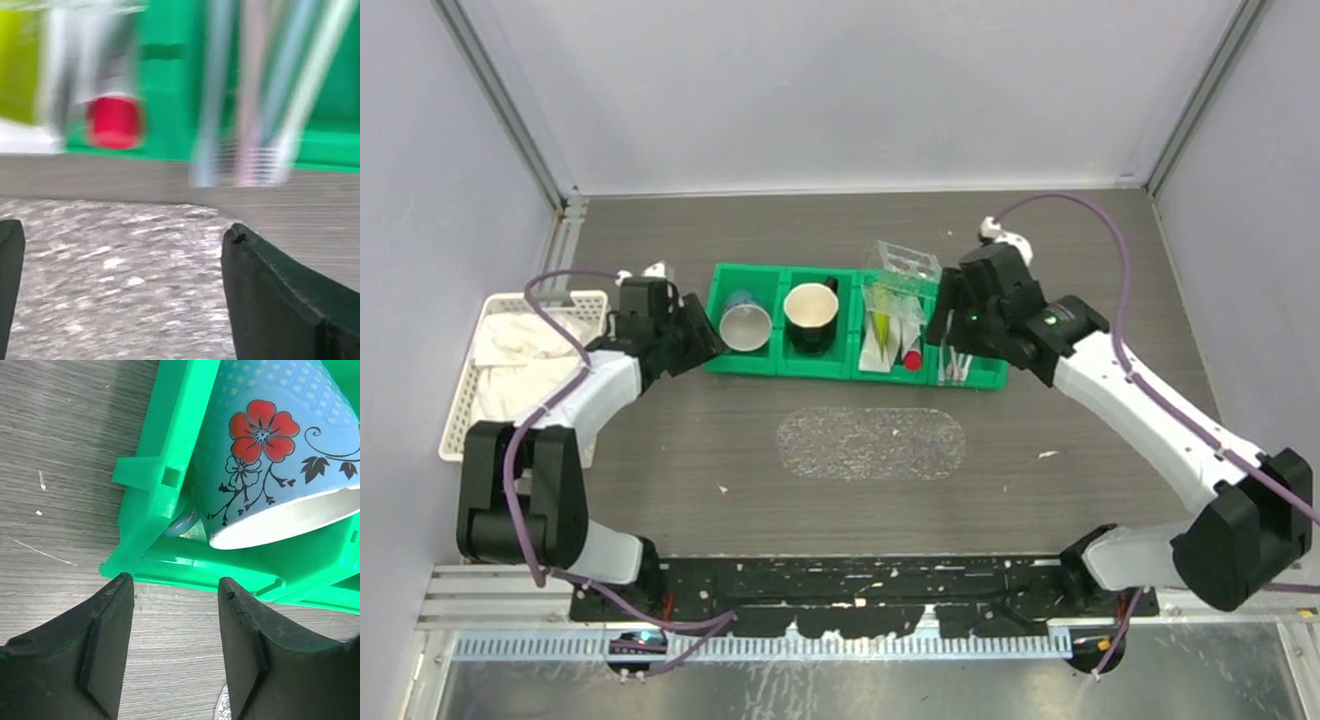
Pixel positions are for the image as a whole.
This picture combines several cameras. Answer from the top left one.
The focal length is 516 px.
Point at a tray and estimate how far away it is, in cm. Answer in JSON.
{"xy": [167, 102], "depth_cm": 23.9}
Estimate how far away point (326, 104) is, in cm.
28.3
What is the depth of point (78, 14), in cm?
24.4
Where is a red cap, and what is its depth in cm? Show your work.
Position in the image: (114, 120)
Endpoints: (88, 121), (143, 121)
Span in the image = 143 − 88 = 55 px
Actual span ≈ 2.7 cm
Depth = focal length × actual span ÷ span in the image = 516 × 2.7 ÷ 55 = 25.3 cm
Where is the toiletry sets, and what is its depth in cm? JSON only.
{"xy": [23, 56], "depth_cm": 24.8}
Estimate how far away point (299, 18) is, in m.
0.25
